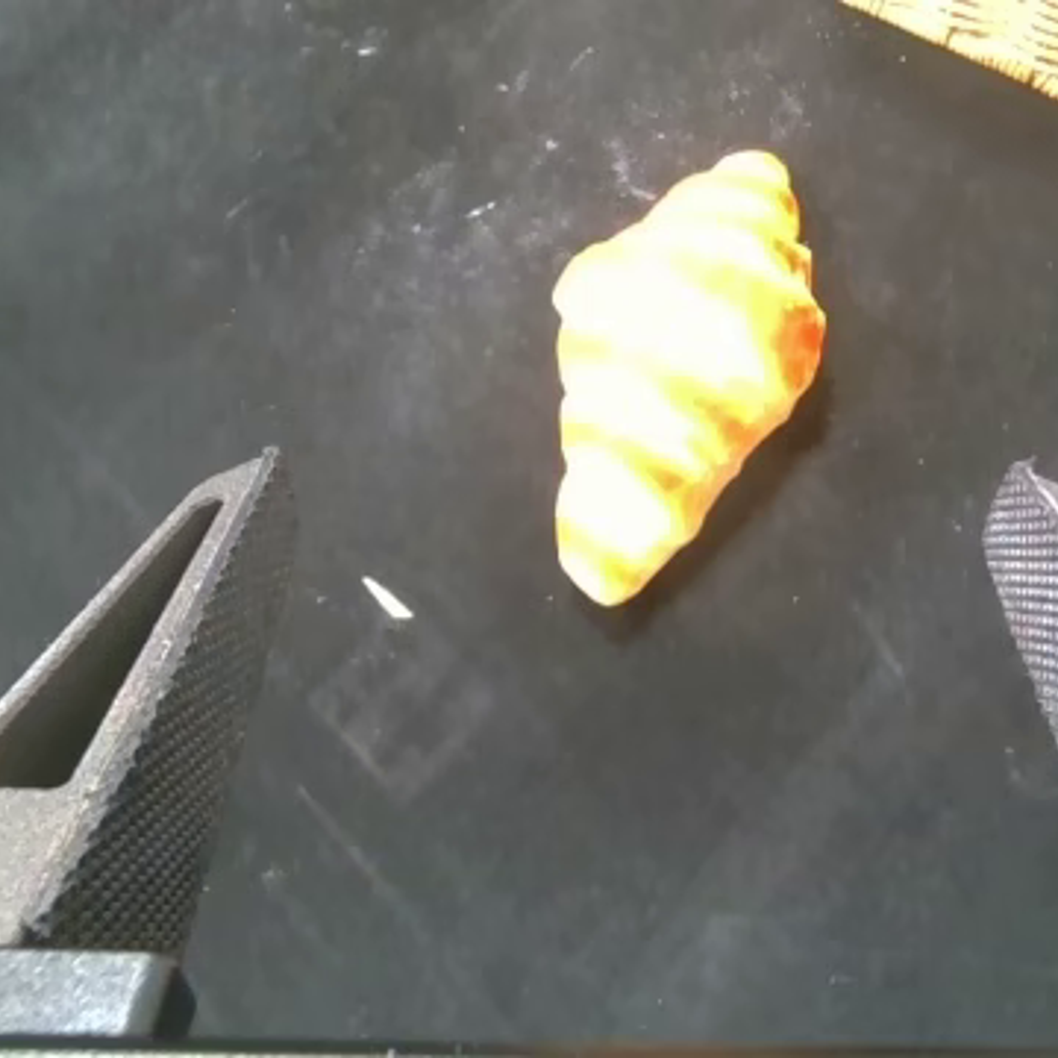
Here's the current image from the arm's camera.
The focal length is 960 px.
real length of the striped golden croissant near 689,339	0.114 m.
